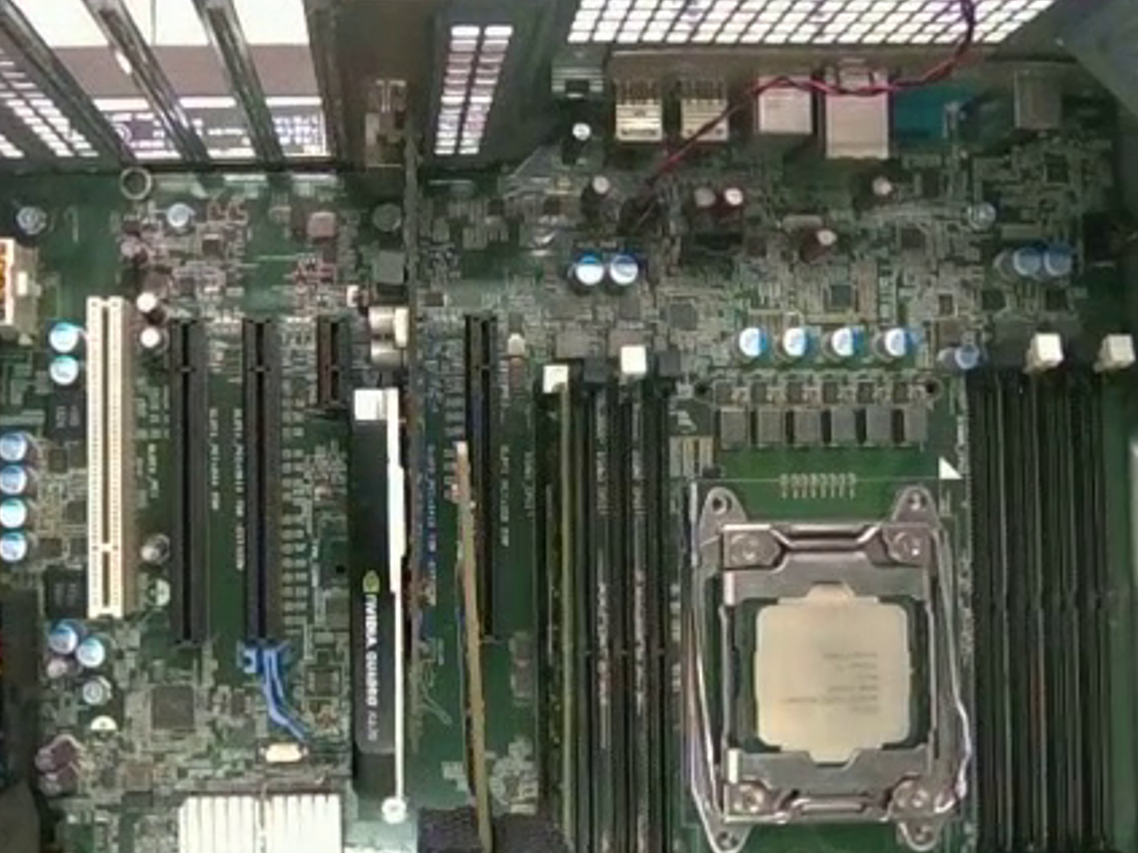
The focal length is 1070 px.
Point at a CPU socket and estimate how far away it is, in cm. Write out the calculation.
Location: (827, 674)
Endpoints: (828, 523), (828, 822)
Span in the image = 822 − 523 = 299 px
Actual span ≈ 8.3 cm
Distance from the camera = focal length × actual span / span in the image = 1070 × 8.3 / 299 = 29.7 cm
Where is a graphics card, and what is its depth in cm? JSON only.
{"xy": [375, 601], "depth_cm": 22.9}
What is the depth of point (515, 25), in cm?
20.8
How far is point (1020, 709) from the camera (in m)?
0.30
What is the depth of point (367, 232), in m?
0.30
